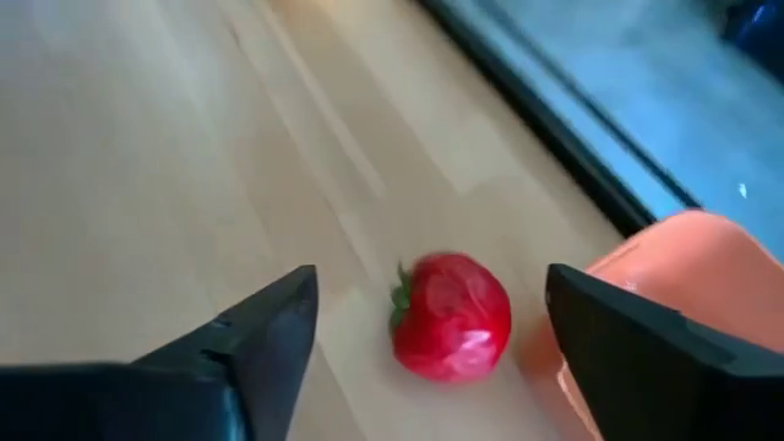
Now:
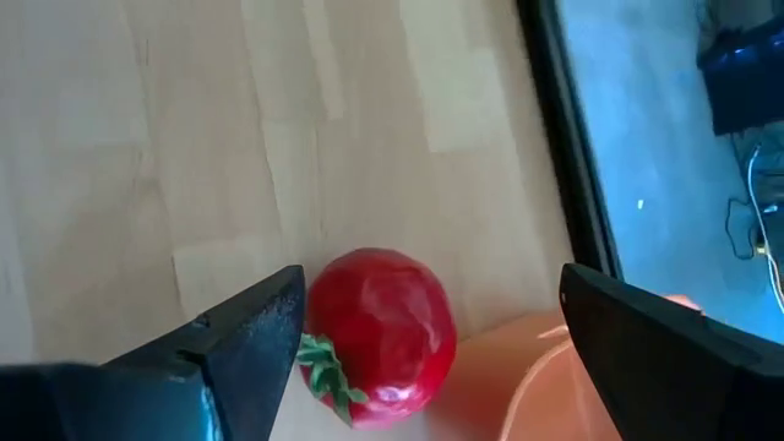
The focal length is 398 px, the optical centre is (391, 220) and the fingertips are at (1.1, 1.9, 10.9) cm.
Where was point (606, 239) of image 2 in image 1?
[637, 206]
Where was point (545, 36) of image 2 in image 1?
[521, 98]
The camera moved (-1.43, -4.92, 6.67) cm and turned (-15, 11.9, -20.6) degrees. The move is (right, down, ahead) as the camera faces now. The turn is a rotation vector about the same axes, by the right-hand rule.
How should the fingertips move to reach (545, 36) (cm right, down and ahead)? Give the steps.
Match in image 1: (521, 98)
Lens distortion: small
Corrected for the turn = (521, 98) rotated by (15, -11.9, 20.6) degrees = (499, 29)
Shift in x = 499 − 545 = -46 px
Pixels from centre = 499 − 391 = 108 px
Depth = (focal length × move right − pixels from centre × move ahead) / shift = (398 × (-1.43) − 108 × 6.67) / (-46) = (-569.14 − 720.36) / (-46) = -1289.5 / (-46) = 28.0 cm
Right of the camera ≈ 11.0 cm
Down from the camera ≈ -13.1 cm
From the fingertips = (right, down, depth) − fingertips = (11.0, -13.1, 28.0) − (1.1, 1.9, 10.9) = (9.9, -15.0, 17.1) cm
Between the fingers? no
